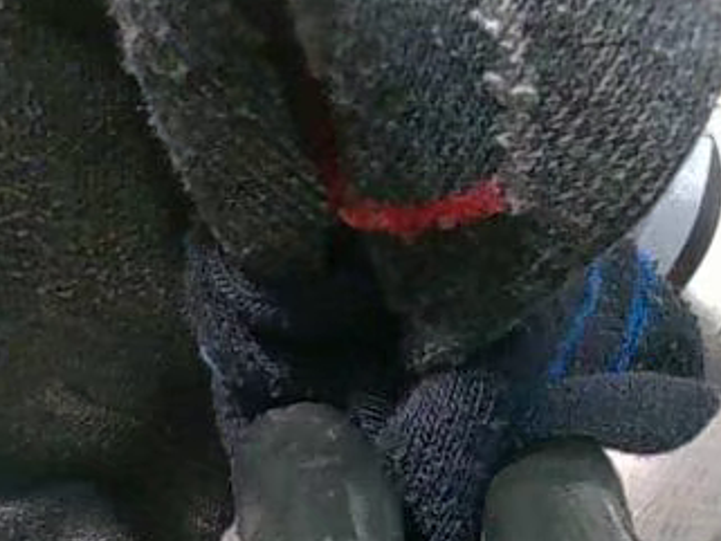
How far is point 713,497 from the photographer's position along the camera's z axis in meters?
0.368

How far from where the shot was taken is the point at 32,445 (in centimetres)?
12.3

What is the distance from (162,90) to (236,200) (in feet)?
0.036

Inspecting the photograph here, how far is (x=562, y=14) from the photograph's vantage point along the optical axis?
0.061 meters

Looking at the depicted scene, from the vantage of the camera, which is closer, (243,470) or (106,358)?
(243,470)

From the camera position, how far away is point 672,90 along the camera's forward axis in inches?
2.48

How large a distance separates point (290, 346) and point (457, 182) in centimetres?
3.6

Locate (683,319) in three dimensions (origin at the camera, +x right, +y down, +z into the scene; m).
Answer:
(0.040, 0.006, 0.113)

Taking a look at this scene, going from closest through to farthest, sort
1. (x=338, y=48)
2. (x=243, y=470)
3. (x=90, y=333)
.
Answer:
(x=338, y=48) < (x=243, y=470) < (x=90, y=333)

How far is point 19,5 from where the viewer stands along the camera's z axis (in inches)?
3.25

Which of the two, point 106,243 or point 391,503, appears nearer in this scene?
point 391,503

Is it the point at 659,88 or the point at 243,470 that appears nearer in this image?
the point at 659,88

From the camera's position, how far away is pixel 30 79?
0.090 metres

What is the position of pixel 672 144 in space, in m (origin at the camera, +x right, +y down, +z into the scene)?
(0.021, -0.009, 0.064)

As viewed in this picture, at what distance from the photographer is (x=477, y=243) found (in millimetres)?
69

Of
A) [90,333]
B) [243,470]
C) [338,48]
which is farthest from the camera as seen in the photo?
[90,333]

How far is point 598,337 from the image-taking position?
0.325ft

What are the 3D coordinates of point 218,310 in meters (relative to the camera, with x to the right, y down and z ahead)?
(-0.015, 0.004, 0.097)

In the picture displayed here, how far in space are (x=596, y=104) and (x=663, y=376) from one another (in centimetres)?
5.1

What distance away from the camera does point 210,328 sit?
100 millimetres

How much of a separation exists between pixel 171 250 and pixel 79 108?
21 mm

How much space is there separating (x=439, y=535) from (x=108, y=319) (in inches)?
2.08
